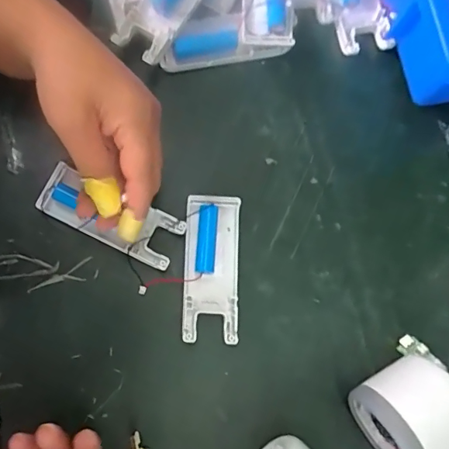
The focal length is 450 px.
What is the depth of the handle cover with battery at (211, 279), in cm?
32.6
